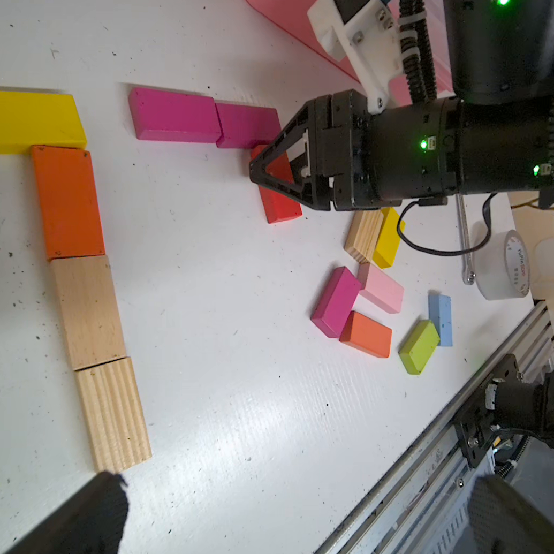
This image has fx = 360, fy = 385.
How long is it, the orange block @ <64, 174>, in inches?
Looks like 2.4 in.
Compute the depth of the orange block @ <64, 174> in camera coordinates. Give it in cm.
20.7 cm.
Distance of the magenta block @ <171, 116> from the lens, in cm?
That's 25.2 cm.
